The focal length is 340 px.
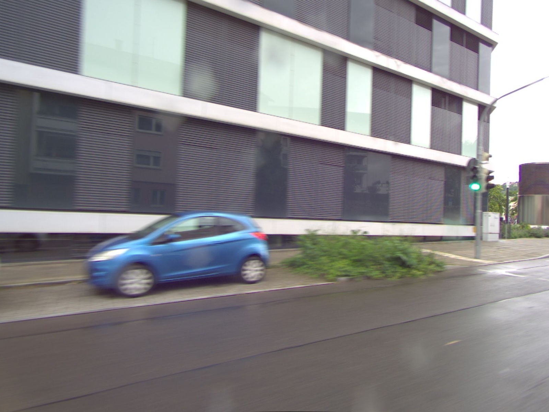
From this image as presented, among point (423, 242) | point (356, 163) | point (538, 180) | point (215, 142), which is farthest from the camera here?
point (538, 180)

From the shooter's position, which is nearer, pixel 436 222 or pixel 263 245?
pixel 263 245

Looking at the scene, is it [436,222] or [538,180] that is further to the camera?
[538,180]

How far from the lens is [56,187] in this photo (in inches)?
375

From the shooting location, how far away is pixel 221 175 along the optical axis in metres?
11.6

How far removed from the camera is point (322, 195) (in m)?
13.6

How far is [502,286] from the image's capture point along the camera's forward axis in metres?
6.98

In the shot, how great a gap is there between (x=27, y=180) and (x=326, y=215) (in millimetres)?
9690

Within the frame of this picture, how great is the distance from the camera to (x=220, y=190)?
1164 cm

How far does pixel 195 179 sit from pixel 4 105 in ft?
16.6

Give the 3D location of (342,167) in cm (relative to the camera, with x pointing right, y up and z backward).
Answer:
(291, 157, -1415)

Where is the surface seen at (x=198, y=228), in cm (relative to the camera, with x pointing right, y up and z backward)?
(-175, -51, -795)

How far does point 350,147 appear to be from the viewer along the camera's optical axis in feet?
46.7

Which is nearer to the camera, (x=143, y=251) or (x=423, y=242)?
(x=143, y=251)

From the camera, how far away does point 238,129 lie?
12.0 m

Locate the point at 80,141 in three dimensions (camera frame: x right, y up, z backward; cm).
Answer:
(-540, 171, -982)

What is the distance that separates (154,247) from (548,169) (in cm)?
3016

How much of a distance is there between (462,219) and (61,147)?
18353mm

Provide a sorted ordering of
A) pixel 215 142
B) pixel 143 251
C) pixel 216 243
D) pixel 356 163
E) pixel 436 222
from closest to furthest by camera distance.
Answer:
pixel 143 251 → pixel 216 243 → pixel 215 142 → pixel 356 163 → pixel 436 222

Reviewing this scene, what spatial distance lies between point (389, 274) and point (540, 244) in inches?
482

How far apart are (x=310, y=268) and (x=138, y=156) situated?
607 cm

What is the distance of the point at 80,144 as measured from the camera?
978 centimetres

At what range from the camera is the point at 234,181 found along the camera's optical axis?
11.9m
